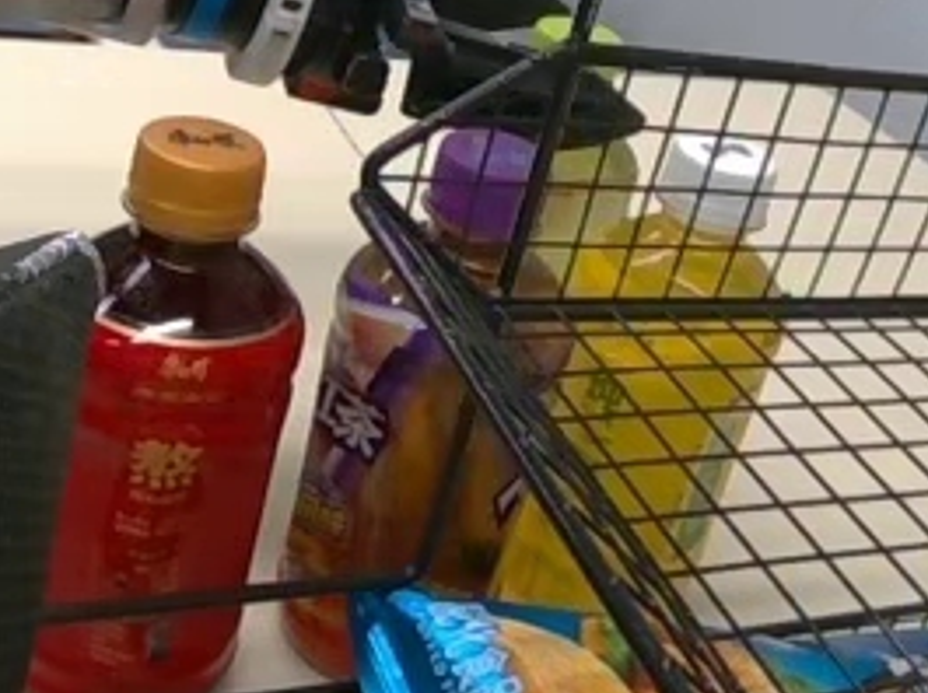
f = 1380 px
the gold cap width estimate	29 mm
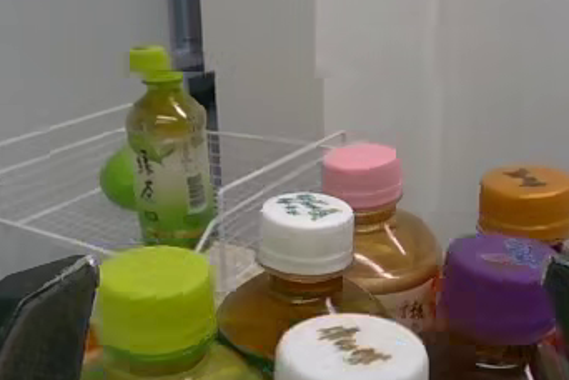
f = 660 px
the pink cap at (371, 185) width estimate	35 mm
